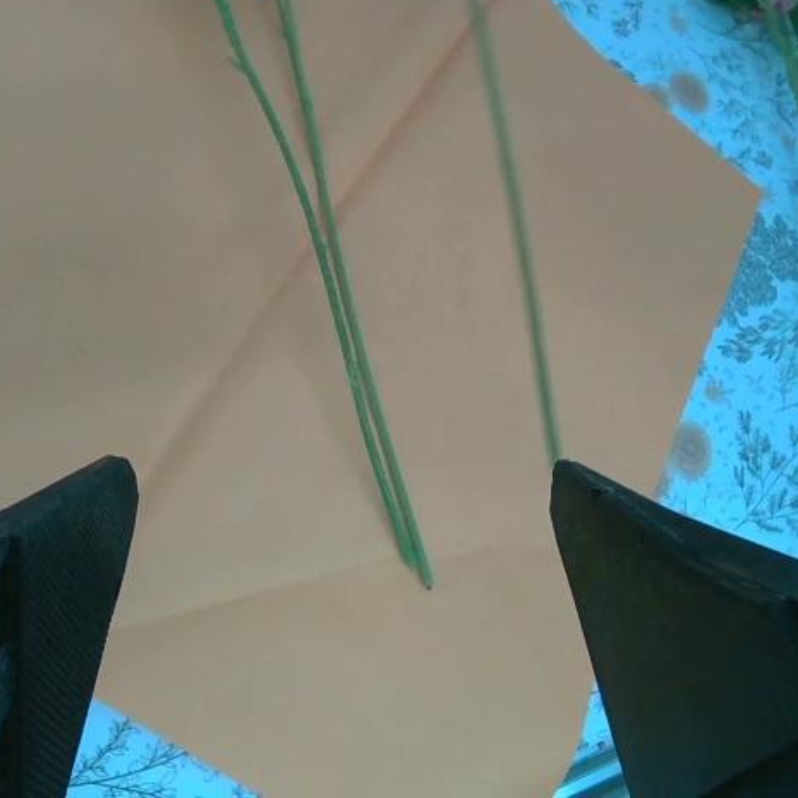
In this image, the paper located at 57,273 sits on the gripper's left.
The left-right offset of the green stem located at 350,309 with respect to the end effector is 0.2 in to the right.
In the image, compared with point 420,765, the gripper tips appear higher.
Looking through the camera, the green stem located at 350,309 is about 15.9 in away.
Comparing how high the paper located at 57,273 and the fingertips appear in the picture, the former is higher.
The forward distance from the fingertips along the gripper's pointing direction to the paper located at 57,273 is 7.5 in.
